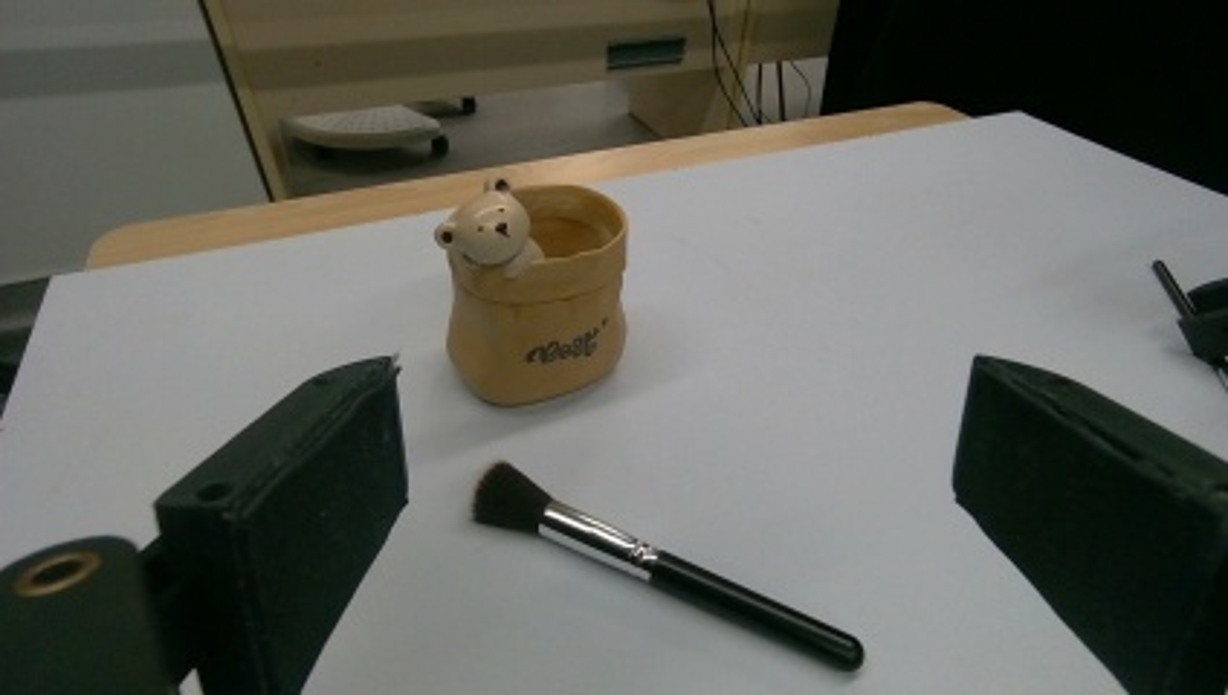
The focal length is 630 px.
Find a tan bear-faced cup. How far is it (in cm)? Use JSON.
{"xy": [540, 322], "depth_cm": 25.9}
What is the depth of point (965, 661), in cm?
20.7
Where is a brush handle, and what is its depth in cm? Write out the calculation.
Pixel: (684, 580)
Opposite edges: (652, 565), (861, 659)
Size in the image = sqrt((861 - 652)**2 + (659 - 565)**2) = 229 px
Real size ~ 7.3 cm
Depth = focal length * real size / size in the image = 630 * 7.3 / 229 = 20.1 cm
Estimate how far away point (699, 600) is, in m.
0.21
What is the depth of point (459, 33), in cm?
135.5
